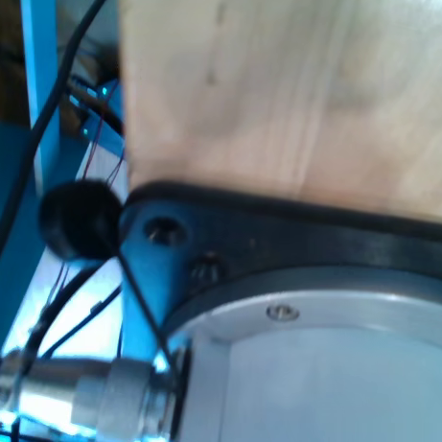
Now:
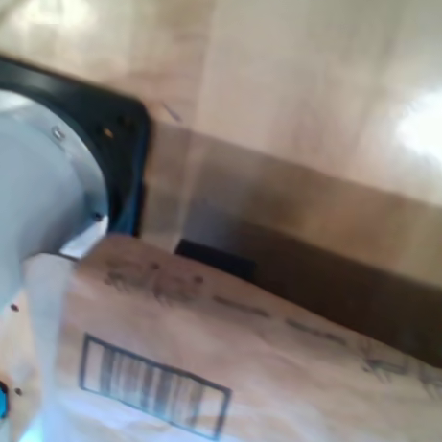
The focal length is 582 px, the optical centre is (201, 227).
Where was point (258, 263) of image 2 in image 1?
out of view
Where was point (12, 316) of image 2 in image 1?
out of view
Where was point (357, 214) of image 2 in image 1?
out of view
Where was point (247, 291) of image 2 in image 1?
out of view
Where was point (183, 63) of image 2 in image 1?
out of view
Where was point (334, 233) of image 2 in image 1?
out of view
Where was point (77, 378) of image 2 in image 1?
out of view
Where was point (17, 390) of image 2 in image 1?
out of view
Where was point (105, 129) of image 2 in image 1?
out of view
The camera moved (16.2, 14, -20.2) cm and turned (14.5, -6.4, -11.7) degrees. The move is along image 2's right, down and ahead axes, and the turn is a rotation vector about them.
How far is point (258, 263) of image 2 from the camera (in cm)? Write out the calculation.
In image 1: out of view, so can't triangulate
Depth by eye ≈ 35.2 cm
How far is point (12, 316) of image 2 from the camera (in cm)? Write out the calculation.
In image 1: out of view, so can't triangulate
Depth by eye ≈ 46.3 cm
